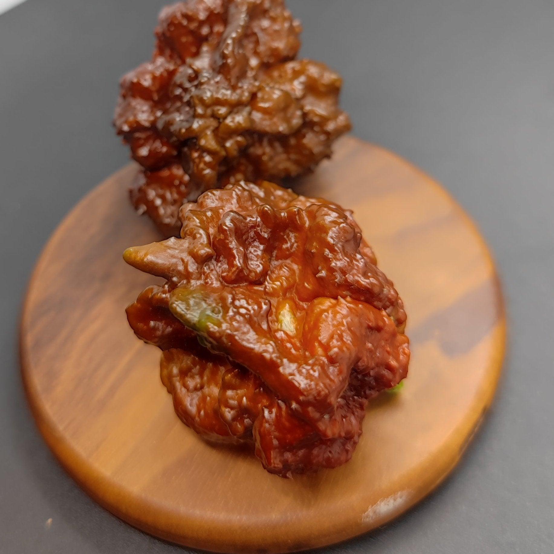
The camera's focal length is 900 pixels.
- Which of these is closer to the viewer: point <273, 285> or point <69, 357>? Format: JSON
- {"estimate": "point <273, 285>"}
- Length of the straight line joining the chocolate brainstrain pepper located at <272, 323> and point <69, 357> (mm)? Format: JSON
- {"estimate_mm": 52}
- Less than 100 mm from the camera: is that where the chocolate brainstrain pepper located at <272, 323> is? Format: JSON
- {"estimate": false}
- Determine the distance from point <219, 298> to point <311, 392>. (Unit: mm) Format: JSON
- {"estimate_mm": 21}
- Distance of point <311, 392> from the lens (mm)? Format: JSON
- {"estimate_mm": 133}
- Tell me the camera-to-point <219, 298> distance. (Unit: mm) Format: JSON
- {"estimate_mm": 139}
